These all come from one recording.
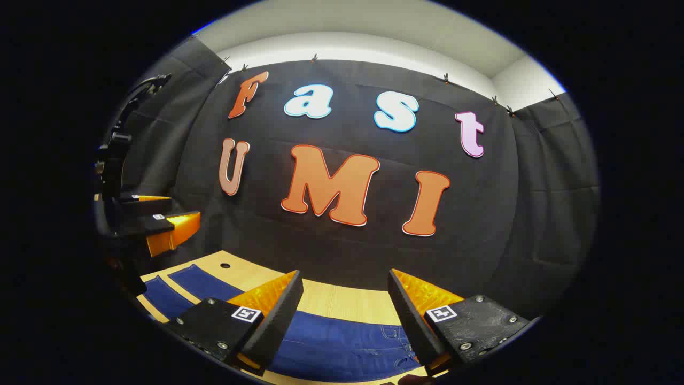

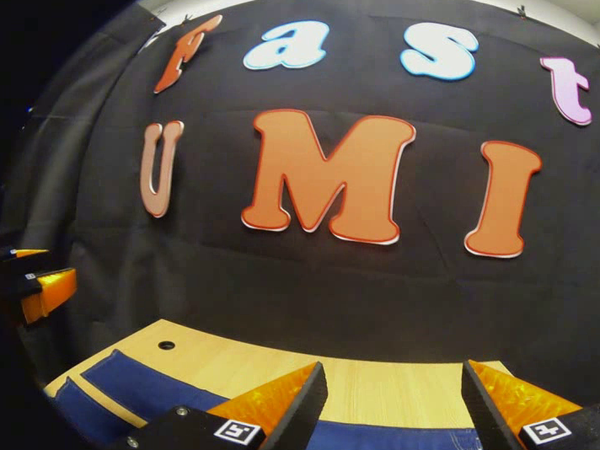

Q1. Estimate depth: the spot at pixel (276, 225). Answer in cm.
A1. Roughly 58.7 cm

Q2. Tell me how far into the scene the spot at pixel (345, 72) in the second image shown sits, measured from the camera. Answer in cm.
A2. Roughly 51.9 cm

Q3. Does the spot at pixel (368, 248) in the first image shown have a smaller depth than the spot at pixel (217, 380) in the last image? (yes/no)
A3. No

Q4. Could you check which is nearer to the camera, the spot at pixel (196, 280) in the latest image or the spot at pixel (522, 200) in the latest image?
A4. The spot at pixel (522, 200) in the latest image

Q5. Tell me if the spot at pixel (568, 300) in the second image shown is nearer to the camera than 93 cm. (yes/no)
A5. Yes

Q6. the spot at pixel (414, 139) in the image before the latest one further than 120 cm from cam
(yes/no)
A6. No

